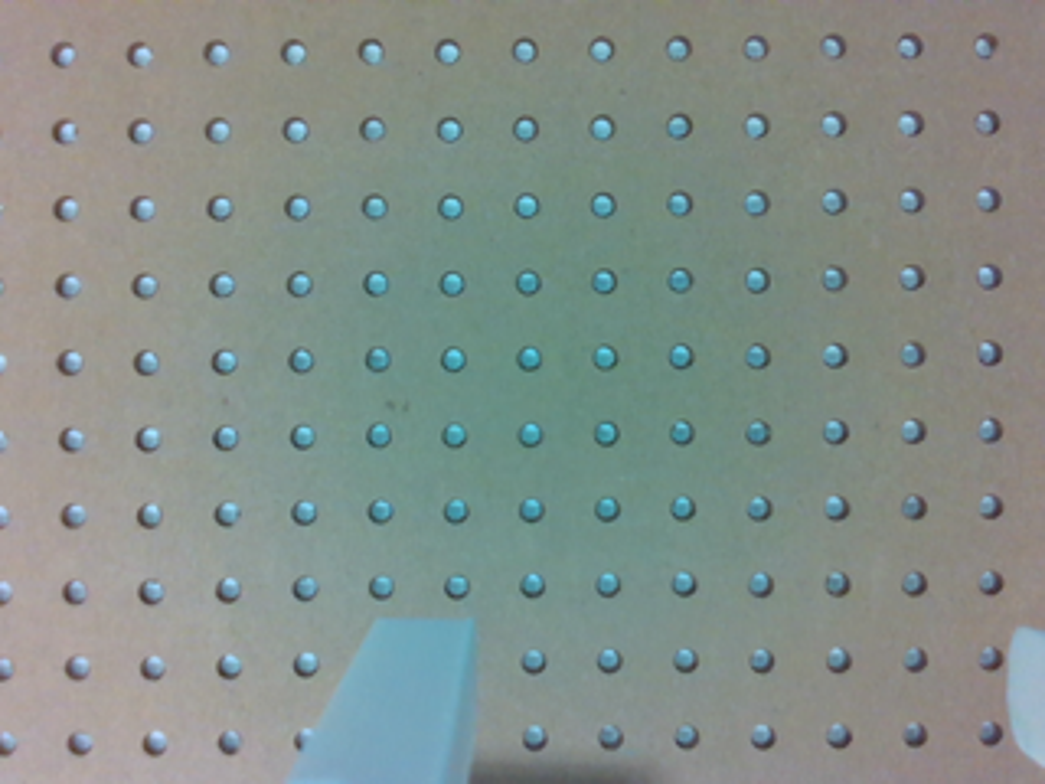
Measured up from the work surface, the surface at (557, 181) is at 0.0 cm.
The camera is 33.5 cm above the work surface.
